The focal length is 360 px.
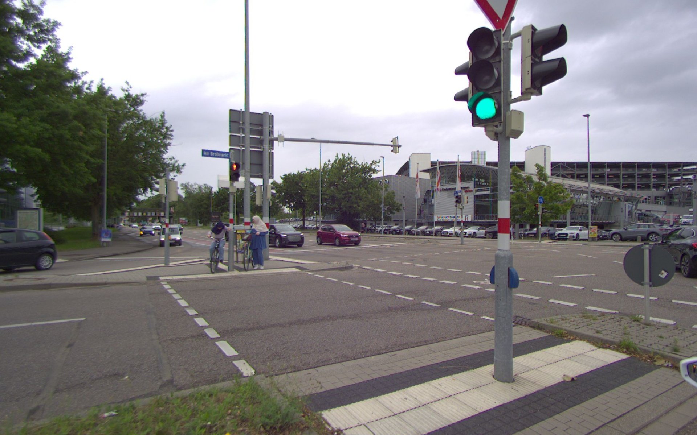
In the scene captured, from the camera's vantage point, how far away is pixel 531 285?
833cm

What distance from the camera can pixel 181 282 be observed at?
8259 millimetres

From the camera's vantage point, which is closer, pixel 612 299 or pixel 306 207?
pixel 612 299

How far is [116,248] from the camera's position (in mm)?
21481

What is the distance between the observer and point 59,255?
1317cm

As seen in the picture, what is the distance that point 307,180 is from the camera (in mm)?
57722

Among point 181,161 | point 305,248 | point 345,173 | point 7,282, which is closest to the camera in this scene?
point 7,282

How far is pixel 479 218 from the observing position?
5867 cm

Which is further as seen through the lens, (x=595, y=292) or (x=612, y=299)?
(x=595, y=292)

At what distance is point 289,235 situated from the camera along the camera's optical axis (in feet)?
79.8

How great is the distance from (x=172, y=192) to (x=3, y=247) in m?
5.11

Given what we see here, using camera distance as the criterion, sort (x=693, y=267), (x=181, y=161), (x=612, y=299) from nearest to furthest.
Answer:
(x=612, y=299) → (x=693, y=267) → (x=181, y=161)

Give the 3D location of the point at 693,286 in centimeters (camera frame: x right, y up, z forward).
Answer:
(776, -145, 811)

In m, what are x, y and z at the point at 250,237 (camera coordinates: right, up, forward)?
(-3.17, -0.54, 11.28)

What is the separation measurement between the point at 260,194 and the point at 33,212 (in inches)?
565

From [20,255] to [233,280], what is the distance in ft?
28.2

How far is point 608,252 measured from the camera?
15.9 meters

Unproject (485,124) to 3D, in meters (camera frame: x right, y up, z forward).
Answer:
(1.24, 0.84, 3.28)

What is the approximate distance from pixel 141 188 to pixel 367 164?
31.5m

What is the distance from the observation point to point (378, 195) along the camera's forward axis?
51.0 m

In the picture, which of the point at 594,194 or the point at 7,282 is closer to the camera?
the point at 7,282

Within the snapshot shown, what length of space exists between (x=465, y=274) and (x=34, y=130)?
70.0 ft

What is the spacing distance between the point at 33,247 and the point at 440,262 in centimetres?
1405
